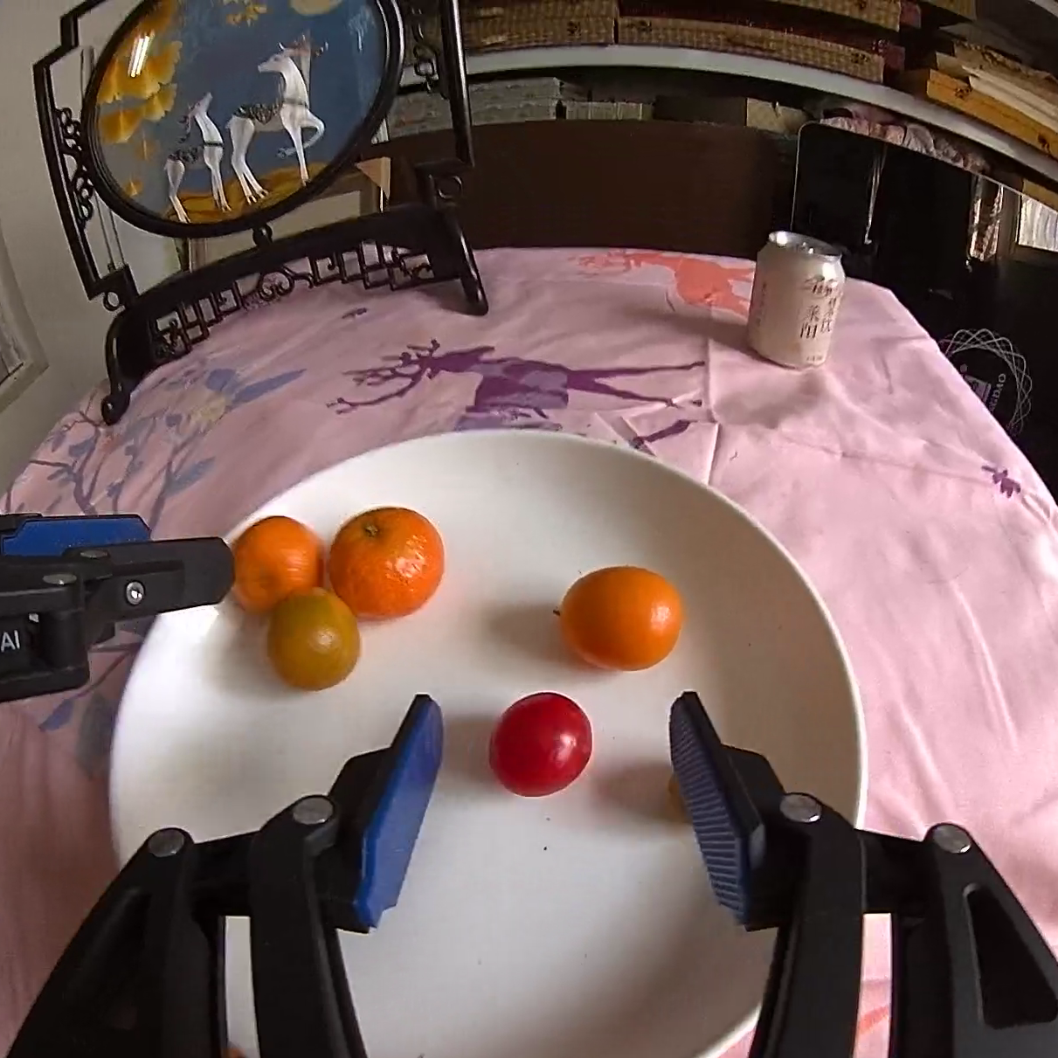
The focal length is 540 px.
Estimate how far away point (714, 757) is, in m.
0.09
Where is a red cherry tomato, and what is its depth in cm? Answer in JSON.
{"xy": [540, 743], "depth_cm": 14.5}
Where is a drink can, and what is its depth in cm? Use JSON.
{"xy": [797, 289], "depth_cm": 29.7}
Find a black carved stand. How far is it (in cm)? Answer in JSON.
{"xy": [404, 246], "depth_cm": 41.7}
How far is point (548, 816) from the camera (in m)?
0.15
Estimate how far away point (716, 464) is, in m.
0.26
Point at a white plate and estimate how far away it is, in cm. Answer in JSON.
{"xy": [555, 968], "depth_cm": 12.3}
